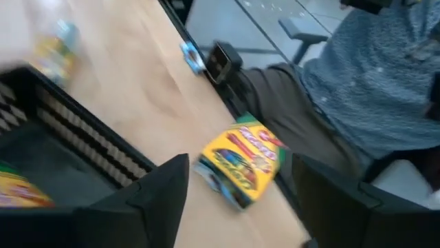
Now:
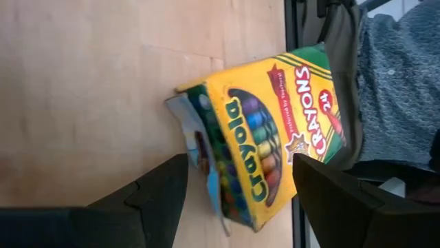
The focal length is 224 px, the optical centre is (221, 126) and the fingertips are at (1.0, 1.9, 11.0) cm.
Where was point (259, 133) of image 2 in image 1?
[234, 162]
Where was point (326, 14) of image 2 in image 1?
[245, 99]
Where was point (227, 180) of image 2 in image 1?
[232, 188]
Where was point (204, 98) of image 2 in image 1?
[204, 158]
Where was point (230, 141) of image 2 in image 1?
[222, 169]
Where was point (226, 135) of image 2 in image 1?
[220, 168]
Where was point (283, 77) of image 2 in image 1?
[234, 135]
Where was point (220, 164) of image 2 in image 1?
[224, 182]
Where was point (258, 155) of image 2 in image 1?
[239, 170]
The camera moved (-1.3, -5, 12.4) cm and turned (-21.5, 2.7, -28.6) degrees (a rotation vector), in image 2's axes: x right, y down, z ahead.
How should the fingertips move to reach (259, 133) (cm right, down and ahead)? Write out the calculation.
In image 1: (234, 162)
Lens distortion: small
Without the rotation = (234, 162) rotated by (21.5, -2.7, 28.6) degrees = (226, 80)
Shift in y = 80 - 133 = -53 px
Pixels from centre = 80 - 126 = -46 px
Depth = (focal length * move down - pixels from centre * move ahead) / shift = (224 * (-5) - (-46) * 12.4) / (-53) = (-1120 - (-570.4)) / (-53) = -549.6 / (-53) = 10.4 cm
Right of the camera = (x - centre x) * depth / focal length = (259 - 221) * 10.4 / 224 = 1.8 cm
Down from the camera = (y - centre y) * depth / focal length = (133 - 126) * 10.4 / 224 = 0.3 cm
From the fingertips = (right, down, depth) - fingertips = (1.8, 0.3, 10.4) - (1.0, 1.9, 11.0) = (0.8, -1.6, -0.6) cm
Would closing now pinch that exact spot? maybe
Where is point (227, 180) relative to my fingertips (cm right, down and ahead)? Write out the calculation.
In image 1: (232, 188)
Lens distortion: small
Without the rotation = (232, 188) rotated by (21.5, -2.7, 28.6) degrees = (212, 101)
Shift in y = 101 - 180 = -79 px
Pixels from centre = 101 - 126 = -25 px
Depth = (focal length * move down - pixels from centre * move ahead) / shift = (224 * (-5) - (-25) * 12.4) / (-79) = (-1120 - (-310)) / (-79) = -810 / (-79) = 10.3 cm
Right of the camera = (x - centre x) * depth / focal length = (227 - 221) * 10.3 / 224 = 0.3 cm
Down from the camera = (y - centre y) * depth / focal length = (180 - 126) * 10.3 / 224 = 2.5 cm
From the fingertips = (right, down, depth) - fingertips = (0.3, 2.5, 10.3) - (1.0, 1.9, 11.0) = (-0.7, 0.6, -0.7) cm
Would closing now pinch that exact spot? yes
